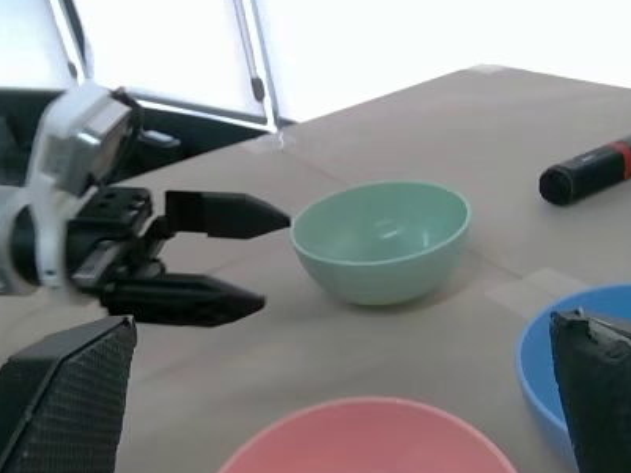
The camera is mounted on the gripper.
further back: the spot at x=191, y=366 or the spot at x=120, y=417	the spot at x=191, y=366
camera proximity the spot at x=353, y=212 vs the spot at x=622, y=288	the spot at x=622, y=288
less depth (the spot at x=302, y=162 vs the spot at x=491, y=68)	the spot at x=302, y=162
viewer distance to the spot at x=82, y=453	7.5 centimetres
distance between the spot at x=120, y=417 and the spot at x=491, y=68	86.3 centimetres
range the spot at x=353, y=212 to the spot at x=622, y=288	21.9 centimetres
